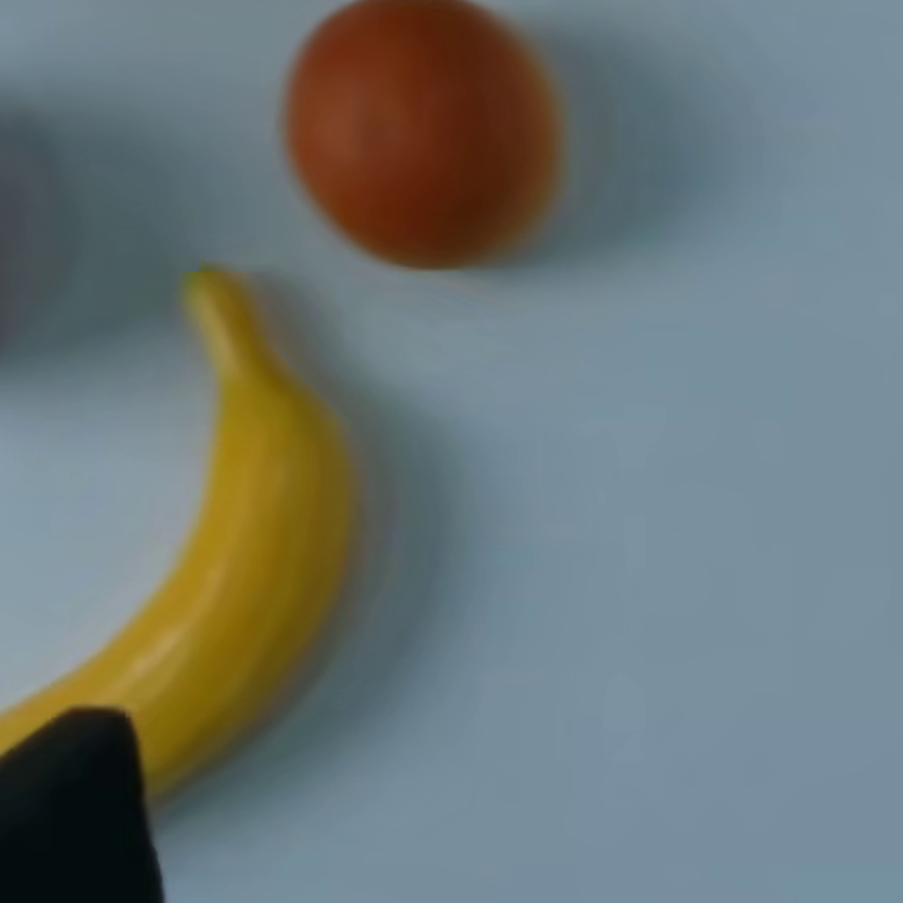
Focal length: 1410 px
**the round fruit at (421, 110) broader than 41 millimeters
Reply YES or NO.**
YES

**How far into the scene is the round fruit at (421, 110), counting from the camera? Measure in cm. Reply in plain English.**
Looking through the camera, the round fruit at (421, 110) is about 32.8 centimeters away.

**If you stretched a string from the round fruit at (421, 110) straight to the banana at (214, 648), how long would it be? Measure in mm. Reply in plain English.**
The real-world distance between the round fruit at (421, 110) and the banana at (214, 648) is approximately 136 millimeters.

